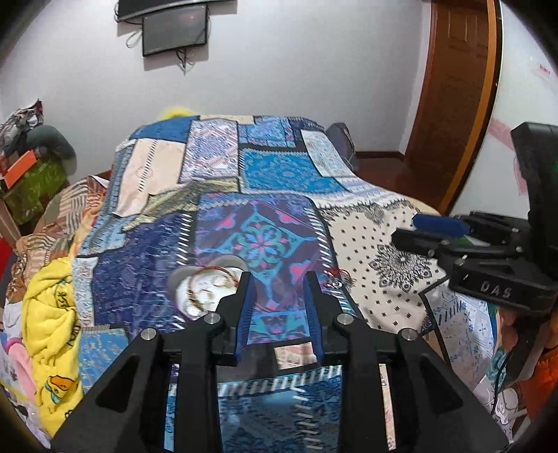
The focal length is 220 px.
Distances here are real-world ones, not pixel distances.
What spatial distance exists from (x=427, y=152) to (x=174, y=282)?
2130 millimetres

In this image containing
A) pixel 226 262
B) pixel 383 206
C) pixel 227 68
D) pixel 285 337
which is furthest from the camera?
pixel 227 68

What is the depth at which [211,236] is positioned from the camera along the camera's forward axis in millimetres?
292

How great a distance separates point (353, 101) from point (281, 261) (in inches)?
65.47

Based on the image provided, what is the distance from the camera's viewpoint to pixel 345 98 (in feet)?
4.621

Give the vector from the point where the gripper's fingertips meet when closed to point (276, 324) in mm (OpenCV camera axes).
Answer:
(-4, 77, 89)

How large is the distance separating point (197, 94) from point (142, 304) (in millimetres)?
1323

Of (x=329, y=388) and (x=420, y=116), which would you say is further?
(x=420, y=116)

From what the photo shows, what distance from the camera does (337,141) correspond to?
1.443 metres

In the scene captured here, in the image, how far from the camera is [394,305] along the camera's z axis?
9.58 inches

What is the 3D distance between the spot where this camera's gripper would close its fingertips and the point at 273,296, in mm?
127

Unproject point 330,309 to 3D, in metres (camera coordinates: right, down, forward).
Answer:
(0.020, 0.035, 0.081)

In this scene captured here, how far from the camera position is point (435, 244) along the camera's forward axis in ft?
0.414

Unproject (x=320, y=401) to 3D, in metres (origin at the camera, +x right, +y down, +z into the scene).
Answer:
(0.039, 0.171, 0.151)

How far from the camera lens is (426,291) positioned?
8.92 inches

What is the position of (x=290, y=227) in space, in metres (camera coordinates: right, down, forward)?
(0.016, 0.005, 0.314)

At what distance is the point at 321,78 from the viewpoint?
125.3 cm

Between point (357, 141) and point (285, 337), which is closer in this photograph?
point (285, 337)

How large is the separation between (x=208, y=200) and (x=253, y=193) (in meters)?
0.084

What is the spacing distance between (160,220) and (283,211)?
0.197 meters

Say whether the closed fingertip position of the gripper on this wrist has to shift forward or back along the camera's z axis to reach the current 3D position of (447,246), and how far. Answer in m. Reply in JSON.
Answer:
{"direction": "back", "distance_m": 0.019}

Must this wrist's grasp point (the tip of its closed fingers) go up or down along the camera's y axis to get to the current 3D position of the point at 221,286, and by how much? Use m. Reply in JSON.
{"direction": "down", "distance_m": 0.034}

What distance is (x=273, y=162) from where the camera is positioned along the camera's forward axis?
613mm

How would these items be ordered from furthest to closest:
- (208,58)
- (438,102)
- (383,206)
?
(438,102) > (208,58) > (383,206)

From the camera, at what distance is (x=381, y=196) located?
0.436m

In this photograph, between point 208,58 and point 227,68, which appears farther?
point 227,68

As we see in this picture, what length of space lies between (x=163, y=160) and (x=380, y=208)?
0.566 m
